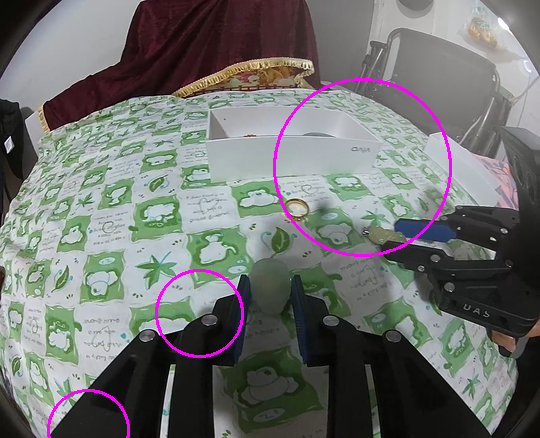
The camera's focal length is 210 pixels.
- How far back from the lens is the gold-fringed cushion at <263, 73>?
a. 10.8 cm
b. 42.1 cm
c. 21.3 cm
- b.
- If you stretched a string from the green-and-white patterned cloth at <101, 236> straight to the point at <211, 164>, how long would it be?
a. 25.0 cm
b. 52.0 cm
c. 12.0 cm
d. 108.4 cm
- c.
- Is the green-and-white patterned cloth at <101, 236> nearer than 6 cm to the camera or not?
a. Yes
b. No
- b.
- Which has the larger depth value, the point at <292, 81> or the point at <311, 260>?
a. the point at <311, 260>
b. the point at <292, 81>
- b.
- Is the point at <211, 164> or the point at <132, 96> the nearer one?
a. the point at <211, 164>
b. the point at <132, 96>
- a.
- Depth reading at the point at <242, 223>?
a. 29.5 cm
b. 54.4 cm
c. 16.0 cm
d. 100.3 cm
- c.
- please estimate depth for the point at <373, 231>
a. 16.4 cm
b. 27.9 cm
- a.
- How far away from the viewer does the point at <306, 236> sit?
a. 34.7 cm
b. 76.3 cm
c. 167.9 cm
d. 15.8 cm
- d.
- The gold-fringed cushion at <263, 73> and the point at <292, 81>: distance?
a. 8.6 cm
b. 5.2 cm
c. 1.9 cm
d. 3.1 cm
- a.
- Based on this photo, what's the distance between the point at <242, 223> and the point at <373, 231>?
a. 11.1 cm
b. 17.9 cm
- a.
